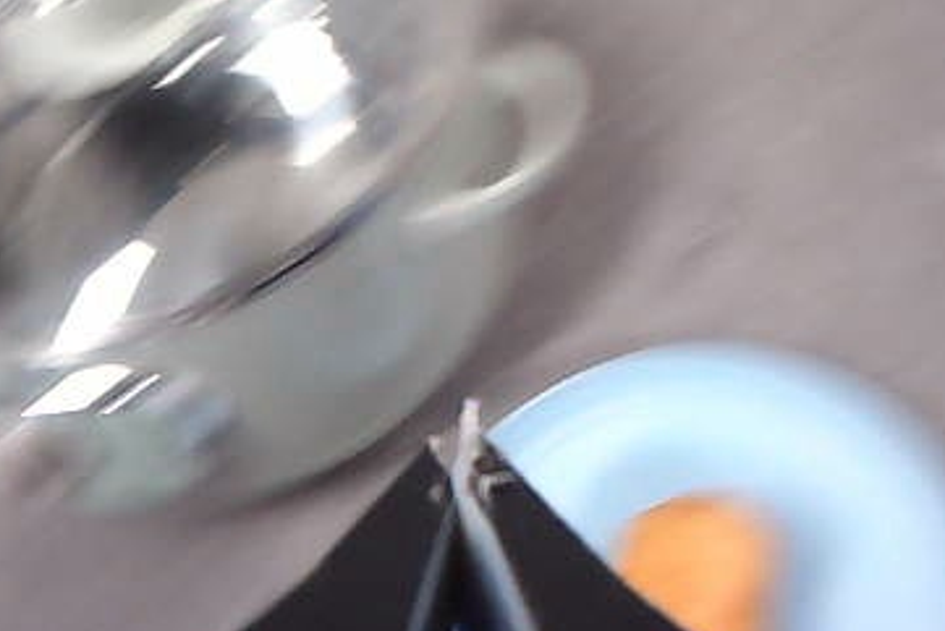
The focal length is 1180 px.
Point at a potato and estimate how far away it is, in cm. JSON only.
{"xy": [702, 574], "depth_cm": 36.7}
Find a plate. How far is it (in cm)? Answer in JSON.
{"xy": [909, 535], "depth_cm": 41.3}
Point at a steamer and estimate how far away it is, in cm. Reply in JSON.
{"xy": [195, 168], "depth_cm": 55.7}
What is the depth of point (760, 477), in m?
0.44
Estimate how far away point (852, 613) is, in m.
0.41
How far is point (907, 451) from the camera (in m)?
0.42
